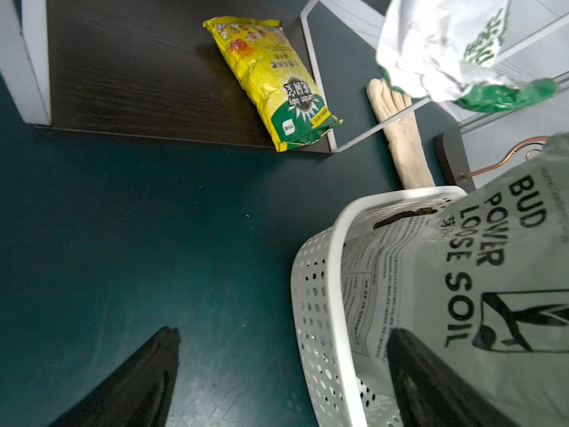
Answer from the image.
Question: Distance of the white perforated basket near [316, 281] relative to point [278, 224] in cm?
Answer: 8.1 cm.

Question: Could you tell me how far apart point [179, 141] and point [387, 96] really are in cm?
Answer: 36.0 cm.

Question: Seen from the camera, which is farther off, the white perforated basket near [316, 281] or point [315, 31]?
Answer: Point [315, 31].

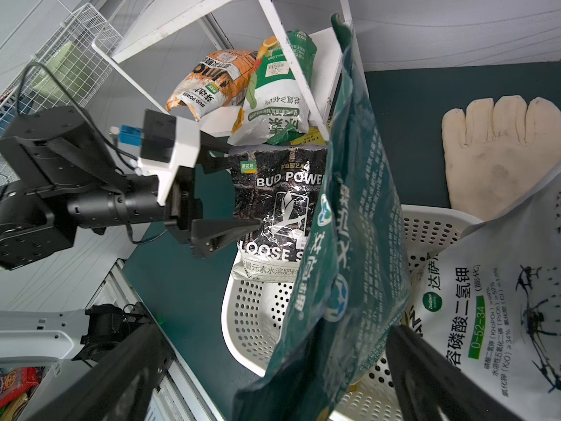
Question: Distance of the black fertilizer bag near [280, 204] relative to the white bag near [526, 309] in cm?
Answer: 21.7 cm.

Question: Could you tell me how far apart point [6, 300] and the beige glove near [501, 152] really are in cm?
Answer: 110.9 cm.

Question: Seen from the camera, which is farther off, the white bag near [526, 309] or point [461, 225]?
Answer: Point [461, 225].

